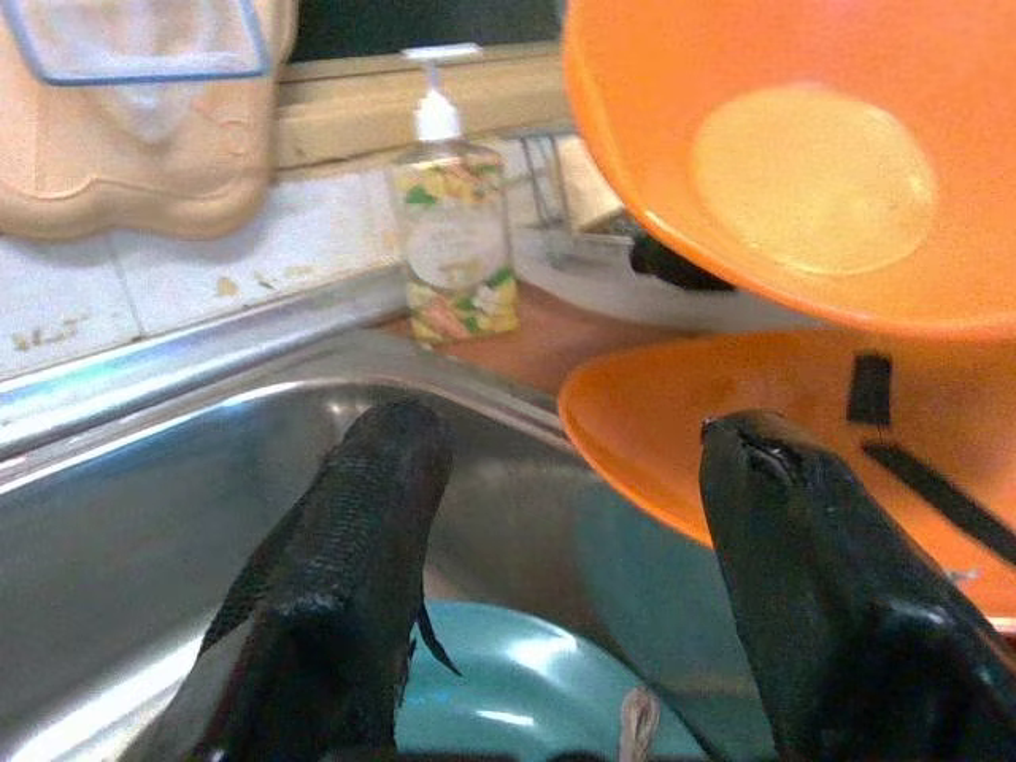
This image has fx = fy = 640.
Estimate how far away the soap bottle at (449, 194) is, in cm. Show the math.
True size ≈ 18.1 cm
Endpoints: (433, 49), (465, 339)
Size in pixels = sqrt((465 - 433)^2 + (339 - 49)^2) = 292 px
Distance from the camera = focal length * true size / size in pixels = 640 * 18.1 / 292 = 39.7 cm
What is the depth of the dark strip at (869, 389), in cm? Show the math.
True size ≈ 1.8 cm
Endpoints: (849, 389), (889, 390)
Size in pixels = sqrt((889 - 849)^2 + (390 - 389)^2) = 40 px
Distance from the camera = focal length * true size / size in pixels = 640 * 1.8 / 40 = 28.8 cm
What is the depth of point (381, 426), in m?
0.087
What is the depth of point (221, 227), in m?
0.424
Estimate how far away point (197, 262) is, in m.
0.434
